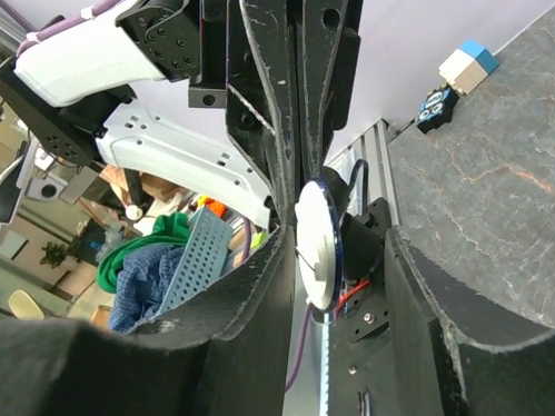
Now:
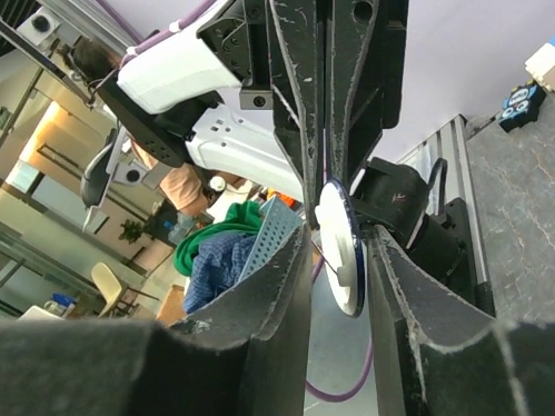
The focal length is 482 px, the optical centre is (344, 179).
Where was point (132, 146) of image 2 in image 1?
[48, 159]
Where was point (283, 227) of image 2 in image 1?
[212, 237]
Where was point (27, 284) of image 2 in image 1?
out of view
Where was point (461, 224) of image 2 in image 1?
[383, 222]
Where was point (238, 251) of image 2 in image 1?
[166, 264]
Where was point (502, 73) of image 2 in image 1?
[417, 78]
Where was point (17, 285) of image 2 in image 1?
out of view
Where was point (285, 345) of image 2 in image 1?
on the gripper
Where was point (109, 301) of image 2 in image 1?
hidden
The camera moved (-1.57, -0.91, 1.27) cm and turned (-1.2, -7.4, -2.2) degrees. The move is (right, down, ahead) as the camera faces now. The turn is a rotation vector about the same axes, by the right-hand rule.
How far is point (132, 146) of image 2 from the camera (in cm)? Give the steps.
Same point in image 1: (48, 159)
Lens distortion: small
With the camera's turn undone = (48, 159) rotated by (1.2, 7.4, 2.2) degrees = (129, 141)
Shift in y = 141 − 146 = -5 px, too small to triangulate
Estimated depth ≈ 65.7 cm
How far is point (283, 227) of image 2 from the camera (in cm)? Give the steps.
Same point in image 1: (212, 237)
Lens distortion: small
With the camera's turn undone = (212, 237) rotated by (1.2, 7.4, 2.2) degrees = (275, 222)
Shift in x = 275 − 283 = -8 px, too small to triangulate
Estimated depth ≈ 92.6 cm
